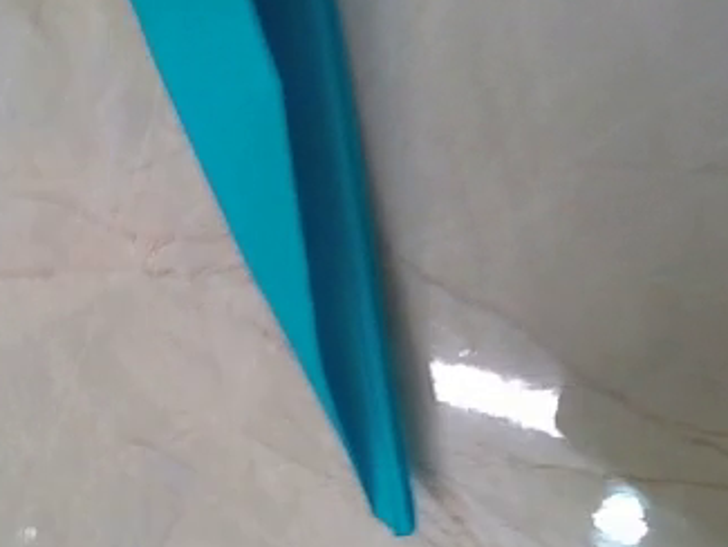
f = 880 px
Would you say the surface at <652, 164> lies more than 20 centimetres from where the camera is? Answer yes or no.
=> No
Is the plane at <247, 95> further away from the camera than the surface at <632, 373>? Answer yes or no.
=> Yes
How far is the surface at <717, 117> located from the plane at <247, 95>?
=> 6.1 centimetres
